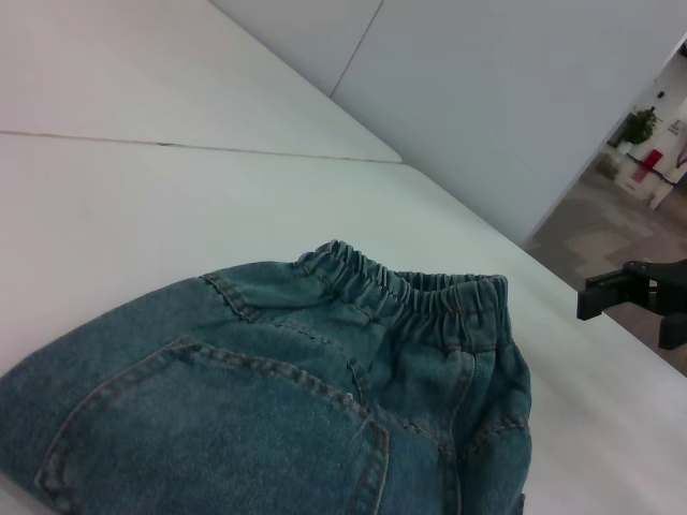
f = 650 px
> How far does the camera sit from point (79, 190)? Use centimetres.
42.5 cm
> Tell me the distance from the camera to point (77, 159). Use centimetres.
45.8 cm
> How far does point (178, 236) lie from the point of view of this shot? Use centimetres.
44.4 cm
> Find out if point (551, 409) is farther than 40 cm from the camera
Write 1 for yes and 0 for no.
1
> Camera-to-point (166, 206) range? Use centimetres.
47.0 cm
> For the log: distance between point (27, 88) and point (166, 206)? Use centimetres.
15.2 cm
> What distance is point (566, 248) from the camera at? Use centimetres.
380.8 cm
